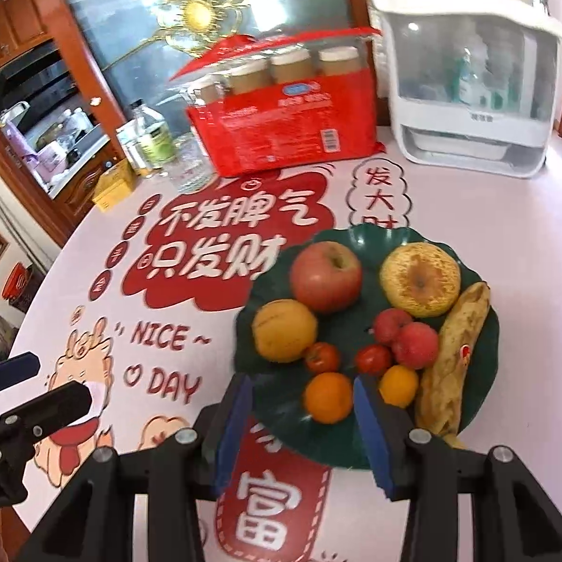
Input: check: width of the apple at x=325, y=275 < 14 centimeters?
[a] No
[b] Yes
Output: b
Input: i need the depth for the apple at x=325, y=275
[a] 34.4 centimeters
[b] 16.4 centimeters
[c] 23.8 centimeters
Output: c
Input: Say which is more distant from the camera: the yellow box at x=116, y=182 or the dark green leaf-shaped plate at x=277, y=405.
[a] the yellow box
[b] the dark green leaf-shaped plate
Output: a
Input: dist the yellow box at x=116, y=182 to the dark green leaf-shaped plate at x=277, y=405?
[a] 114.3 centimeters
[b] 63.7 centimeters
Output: b
